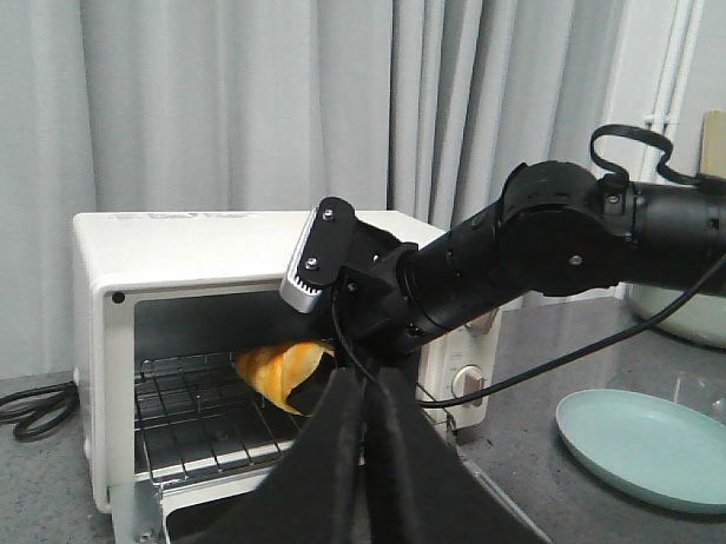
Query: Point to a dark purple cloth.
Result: I'd need a view that shows the dark purple cloth, and this one doesn't.
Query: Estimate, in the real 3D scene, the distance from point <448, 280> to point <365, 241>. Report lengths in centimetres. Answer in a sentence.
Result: The vector from point <448, 280> to point <365, 241> has a length of 5.8 centimeters.
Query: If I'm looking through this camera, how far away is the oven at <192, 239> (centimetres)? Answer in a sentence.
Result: In this image, the depth of the oven at <192, 239> is roughly 48.4 centimeters.
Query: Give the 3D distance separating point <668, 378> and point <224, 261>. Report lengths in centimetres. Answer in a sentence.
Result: A string stretched from point <668, 378> to point <224, 261> would measure 64.8 centimeters.
